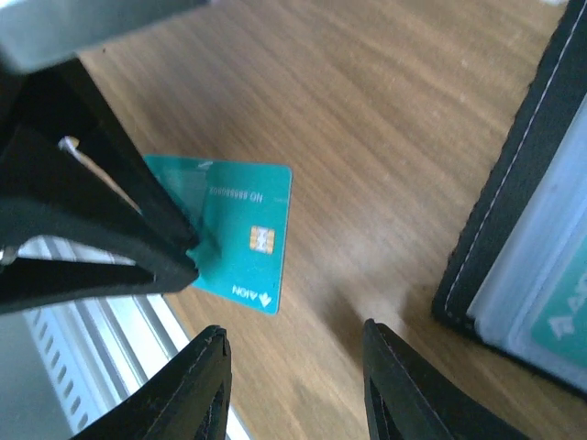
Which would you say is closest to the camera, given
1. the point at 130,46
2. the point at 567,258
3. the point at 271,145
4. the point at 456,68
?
the point at 567,258

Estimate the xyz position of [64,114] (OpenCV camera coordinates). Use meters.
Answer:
(-0.067, -0.031, 0.104)

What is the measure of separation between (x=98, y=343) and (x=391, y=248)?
176 millimetres

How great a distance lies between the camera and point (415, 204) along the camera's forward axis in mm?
102

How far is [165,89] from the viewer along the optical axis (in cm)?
15.9

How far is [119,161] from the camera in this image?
117mm

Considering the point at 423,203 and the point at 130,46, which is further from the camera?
the point at 130,46

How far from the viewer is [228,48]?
0.452 ft

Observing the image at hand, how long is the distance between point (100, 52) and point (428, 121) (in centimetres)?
17.6

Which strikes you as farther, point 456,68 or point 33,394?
point 33,394

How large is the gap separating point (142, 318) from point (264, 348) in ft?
0.251

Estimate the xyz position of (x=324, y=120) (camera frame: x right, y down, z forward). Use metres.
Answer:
(0.009, -0.033, 0.116)

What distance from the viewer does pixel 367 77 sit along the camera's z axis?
108mm

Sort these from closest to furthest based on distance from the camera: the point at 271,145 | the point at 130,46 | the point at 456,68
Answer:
1. the point at 456,68
2. the point at 271,145
3. the point at 130,46

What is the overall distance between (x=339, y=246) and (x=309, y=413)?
2.38 inches

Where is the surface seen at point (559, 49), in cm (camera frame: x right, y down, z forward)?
(5.9, -3.8, 8.0)

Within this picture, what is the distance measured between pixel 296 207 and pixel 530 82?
74 millimetres

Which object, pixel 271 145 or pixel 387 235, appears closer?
pixel 387 235

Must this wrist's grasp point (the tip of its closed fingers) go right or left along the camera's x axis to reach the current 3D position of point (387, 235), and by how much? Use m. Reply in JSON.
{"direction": "right", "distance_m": 0.027}

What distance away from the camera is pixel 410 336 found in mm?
104

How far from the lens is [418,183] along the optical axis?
0.331 feet

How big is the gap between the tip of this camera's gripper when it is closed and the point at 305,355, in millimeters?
31

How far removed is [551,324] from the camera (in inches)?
2.97

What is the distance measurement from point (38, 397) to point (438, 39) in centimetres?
30.6

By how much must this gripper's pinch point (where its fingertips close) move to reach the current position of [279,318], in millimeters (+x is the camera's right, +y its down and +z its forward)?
(-6, 2, 34)

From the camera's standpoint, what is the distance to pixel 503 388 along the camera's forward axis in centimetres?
9.1

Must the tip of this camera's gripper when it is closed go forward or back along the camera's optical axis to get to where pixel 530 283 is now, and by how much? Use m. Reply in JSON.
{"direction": "back", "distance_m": 0.018}
